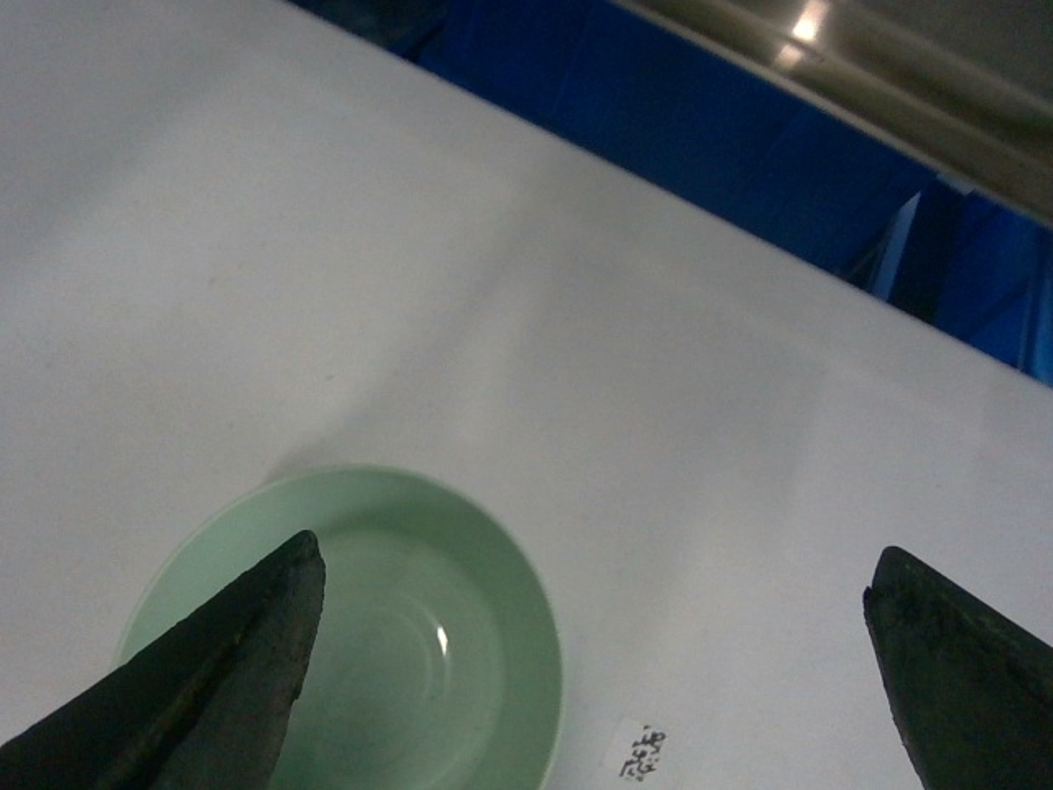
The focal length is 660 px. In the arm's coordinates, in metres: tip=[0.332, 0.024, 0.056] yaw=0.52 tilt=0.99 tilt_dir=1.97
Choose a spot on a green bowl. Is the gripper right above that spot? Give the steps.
Green bowl: at (413, 644)
Where the gripper would land: (493, 646)
Offset right in the picture ≈ -0.026 m
Offset up in the picture ≈ 0.000 m
Picture right, in the arm's axes = (cos(yaw), sin(yaw)) = (cos(0.52), sin(0.52)) = (0.868, 0.497)
Picture up, in the arm's axes = (-sin(yaw), cos(yaw)) = (-0.497, 0.868)
Move = offset right * picture right + offset up * picture up = -0.026 * (0.868, 0.497) + 0.000 * (-0.497, 0.868) = (-0.023, -0.013) m
New position = tip + move = (0.332, 0.024) + (-0.023, -0.013) = (0.309, 0.011) m
Distance to move = sqrt((-0.023)^2 + (-0.013)^2) = 0.026 m
Lined up (within 0.02 m)? 0.026 >= 0.02, so no
